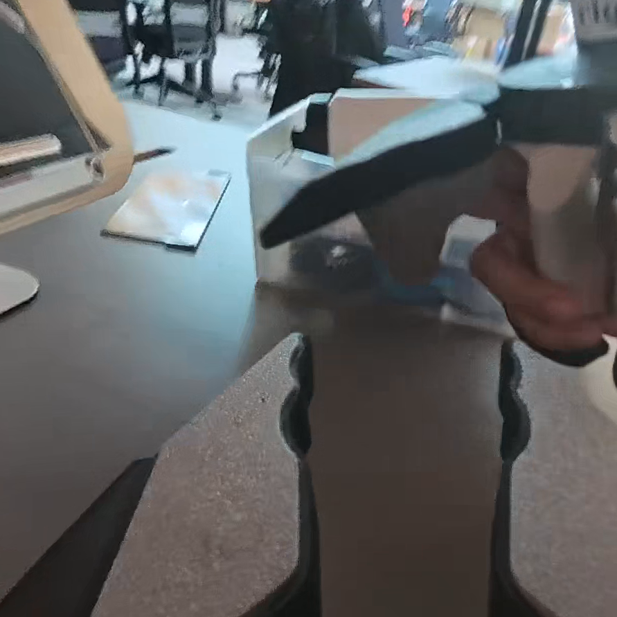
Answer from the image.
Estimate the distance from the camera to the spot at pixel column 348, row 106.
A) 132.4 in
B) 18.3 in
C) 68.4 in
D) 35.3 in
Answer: B
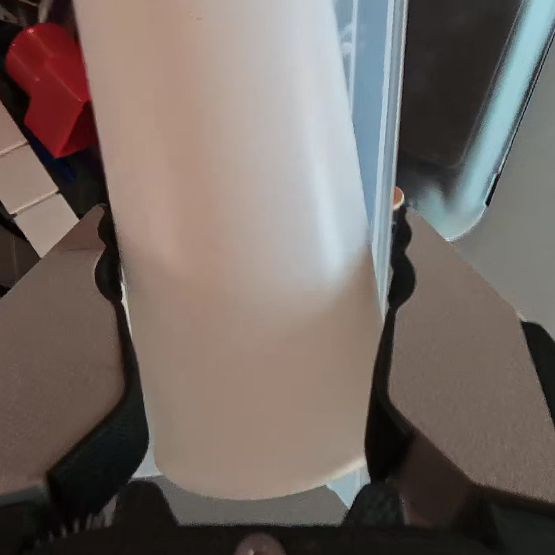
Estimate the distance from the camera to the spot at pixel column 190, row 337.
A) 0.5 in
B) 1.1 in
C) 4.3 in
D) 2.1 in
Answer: C
